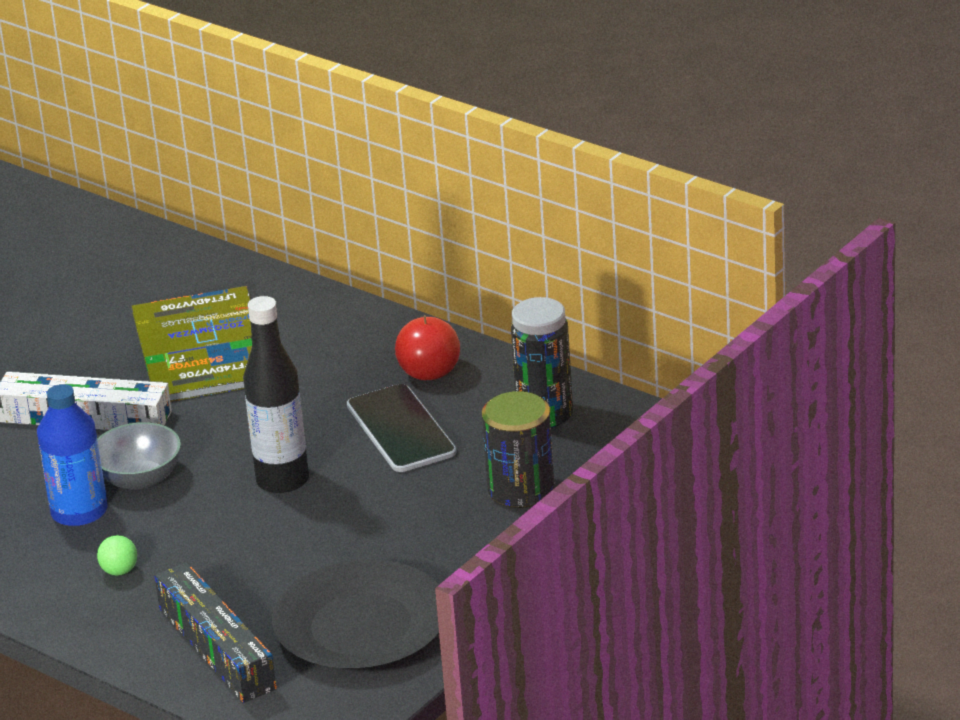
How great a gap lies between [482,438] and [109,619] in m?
0.498

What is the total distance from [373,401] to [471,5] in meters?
2.315

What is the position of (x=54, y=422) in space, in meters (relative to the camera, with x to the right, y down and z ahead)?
(-0.463, 0.068, 3.605)

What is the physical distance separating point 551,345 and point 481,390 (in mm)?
168

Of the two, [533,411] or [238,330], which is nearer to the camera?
[533,411]

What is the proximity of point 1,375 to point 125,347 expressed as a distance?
15.1 centimetres

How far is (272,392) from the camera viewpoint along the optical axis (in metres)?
3.617

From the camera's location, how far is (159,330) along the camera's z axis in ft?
13.022

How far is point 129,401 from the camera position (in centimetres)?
379.1

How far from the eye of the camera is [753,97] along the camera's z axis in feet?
18.603

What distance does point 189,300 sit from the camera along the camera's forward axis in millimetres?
4021

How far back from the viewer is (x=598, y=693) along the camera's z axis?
3.252 m

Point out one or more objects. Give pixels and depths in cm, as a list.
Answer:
- box [91,397]: 380.3 cm
- can [518,449]: 359.0 cm

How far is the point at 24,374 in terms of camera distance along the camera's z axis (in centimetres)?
385.3

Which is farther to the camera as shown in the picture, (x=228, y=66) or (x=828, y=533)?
(x=228, y=66)

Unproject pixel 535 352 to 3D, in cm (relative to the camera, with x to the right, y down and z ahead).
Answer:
(6.2, -0.8, 370.0)

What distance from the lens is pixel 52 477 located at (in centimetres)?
363.6
